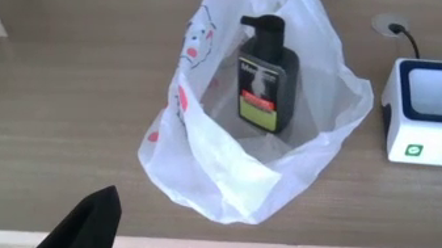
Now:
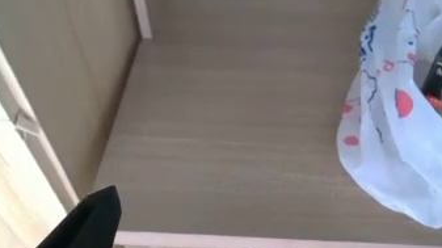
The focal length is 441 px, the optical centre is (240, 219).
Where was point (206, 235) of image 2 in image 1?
[2, 231]
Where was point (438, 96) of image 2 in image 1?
[251, 91]
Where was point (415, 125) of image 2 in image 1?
[191, 121]
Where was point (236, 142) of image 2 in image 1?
[60, 139]
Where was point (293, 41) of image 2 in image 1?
[148, 39]
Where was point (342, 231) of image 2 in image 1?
[138, 227]
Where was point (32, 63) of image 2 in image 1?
out of view
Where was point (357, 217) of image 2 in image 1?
[157, 212]
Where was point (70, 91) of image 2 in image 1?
out of view
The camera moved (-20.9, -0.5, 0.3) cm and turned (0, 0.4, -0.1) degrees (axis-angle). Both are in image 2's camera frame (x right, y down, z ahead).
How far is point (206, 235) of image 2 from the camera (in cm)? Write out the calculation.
Same point in image 1: (2, 231)
Lens distortion: small
Without the rotation = (2, 231) rotated by (0, -0.4, 0.1) degrees = (-2, 231)
Parallax in x = -2 - 206 = -208 px
Pixels from centre = -2 - 240 = -242 px
Depth = (focal length * move right - pixels from centre * move ahead) / parallax = (441 * (-20.9) - (-242) * 0.3) / (-208) = (-9216.9 - (-72.6)) / (-208) = -9144.3 / (-208) = 44.0 cm
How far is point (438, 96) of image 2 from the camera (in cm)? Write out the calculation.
Same point in image 1: (251, 91)
Lens distortion: small
Without the rotation = (251, 91) rotated by (0, -0.4, 0.1) degrees = (248, 91)
Parallax in x = 248 - 438 = -190 px
Pixels from centre = 248 - 240 = 8 px
Depth = (focal length * move right - pixels from centre * move ahead) / parallax = (441 * (-20.9) - 8 * 0.3) / (-190) = (-9216.9 - 2.4) / (-190) = -9219.3 / (-190) = 48.5 cm
